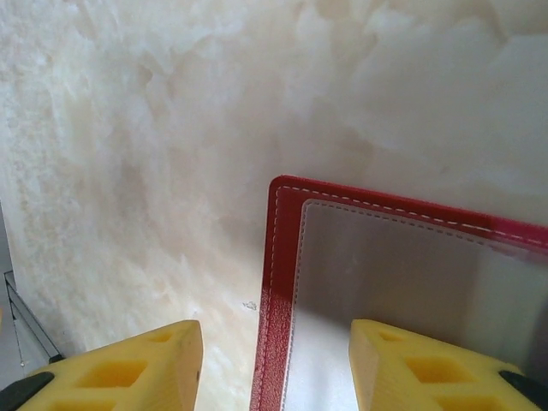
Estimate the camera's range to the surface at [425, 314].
Looks like 0.081 m.
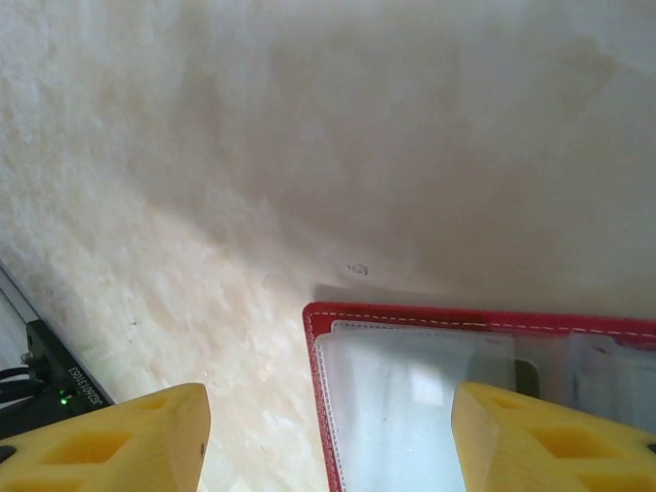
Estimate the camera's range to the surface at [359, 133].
Looks like 0.114 m.
